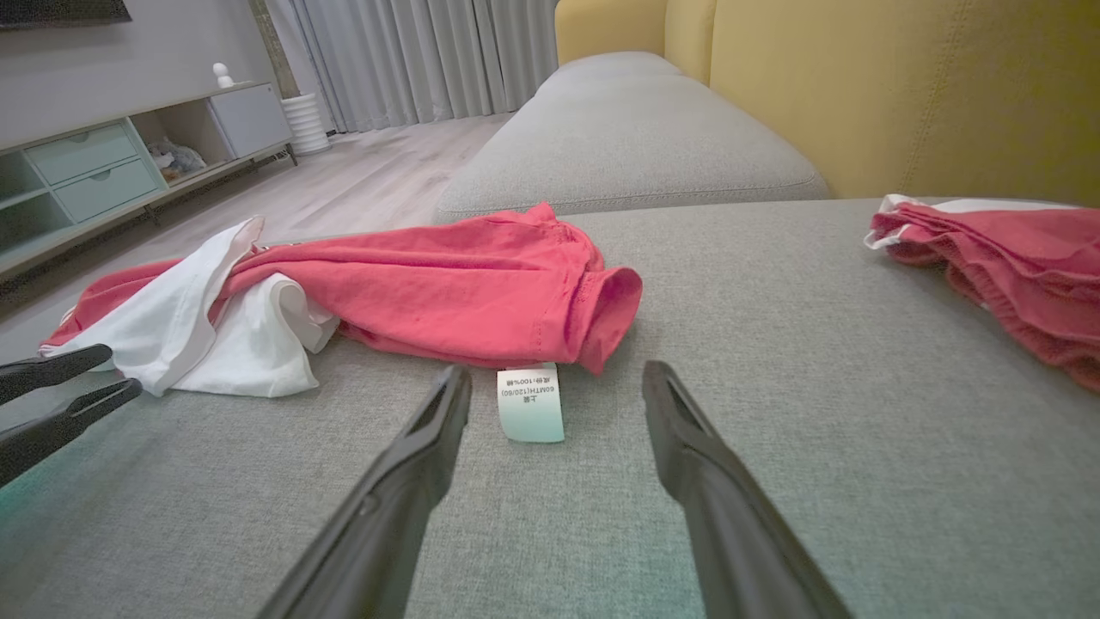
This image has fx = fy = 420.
[request] Rotate the picture 90 degrees clockwise: which edge, bottom or top, is the yellow back cushion at (930, 95) now closer to?
(A) bottom
(B) top
[reply] A
[request] If this photo were rotated 180 degrees, would the yellow back cushion at (930, 95) end up right of centre?
(A) yes
(B) no
[reply] B
